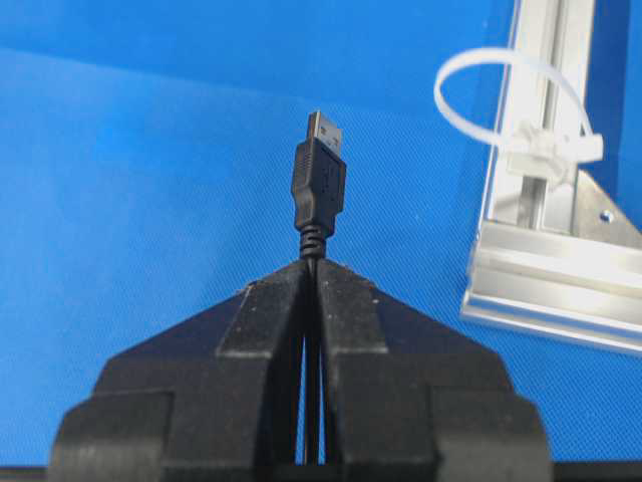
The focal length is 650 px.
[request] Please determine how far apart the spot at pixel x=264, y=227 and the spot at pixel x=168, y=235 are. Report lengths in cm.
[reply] 4.0 centimetres
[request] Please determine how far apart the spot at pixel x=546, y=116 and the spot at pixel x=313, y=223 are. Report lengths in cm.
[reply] 13.2 centimetres
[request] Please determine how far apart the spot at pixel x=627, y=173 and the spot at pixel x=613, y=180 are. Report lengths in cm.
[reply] 0.7 centimetres
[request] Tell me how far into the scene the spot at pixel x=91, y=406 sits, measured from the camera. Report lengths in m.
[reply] 0.070 metres
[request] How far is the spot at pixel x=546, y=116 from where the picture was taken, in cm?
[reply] 25.0 centimetres
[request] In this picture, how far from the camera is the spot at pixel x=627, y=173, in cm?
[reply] 26.6 centimetres
